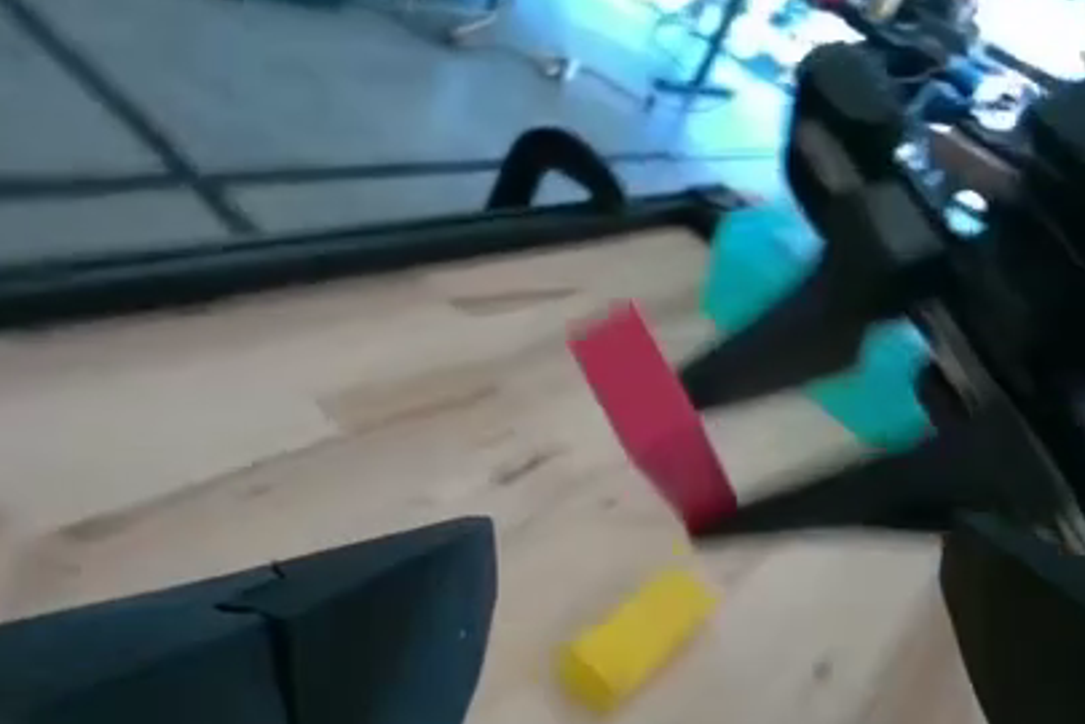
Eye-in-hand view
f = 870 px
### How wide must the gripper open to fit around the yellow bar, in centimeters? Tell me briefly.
The estimated width of the yellow bar is 2.8 centimeters.

